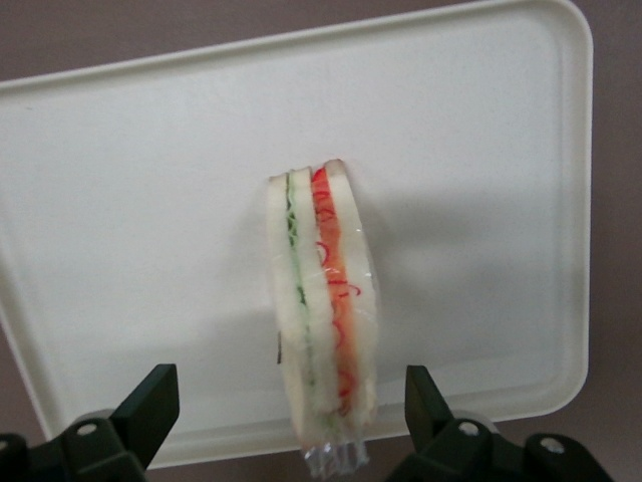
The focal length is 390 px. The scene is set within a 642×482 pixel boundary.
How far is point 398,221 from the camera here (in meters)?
0.249

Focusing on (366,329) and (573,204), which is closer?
(366,329)

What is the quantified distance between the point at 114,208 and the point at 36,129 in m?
0.063

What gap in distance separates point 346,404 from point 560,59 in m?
0.228

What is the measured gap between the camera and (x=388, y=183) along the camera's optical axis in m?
0.243

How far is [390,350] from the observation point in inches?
10.66

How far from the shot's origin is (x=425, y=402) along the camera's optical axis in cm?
11.9

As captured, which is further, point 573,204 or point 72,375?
point 72,375

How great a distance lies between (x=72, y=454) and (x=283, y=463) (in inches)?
9.09

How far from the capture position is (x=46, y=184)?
0.241 meters

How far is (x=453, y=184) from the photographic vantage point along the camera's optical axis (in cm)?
24.4

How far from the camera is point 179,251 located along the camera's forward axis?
0.252 m

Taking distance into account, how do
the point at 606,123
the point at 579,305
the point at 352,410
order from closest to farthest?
the point at 352,410, the point at 606,123, the point at 579,305

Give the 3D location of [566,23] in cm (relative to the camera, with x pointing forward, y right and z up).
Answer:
(22.2, 13.9, 12.8)

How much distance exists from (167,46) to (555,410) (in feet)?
1.167

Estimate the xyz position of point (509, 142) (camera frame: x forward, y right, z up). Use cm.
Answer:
(23.8, 11.4, 6.4)

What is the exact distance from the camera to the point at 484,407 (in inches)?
11.09

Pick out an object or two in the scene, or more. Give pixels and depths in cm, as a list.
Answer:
- sandwich (323, 321): 18.2 cm
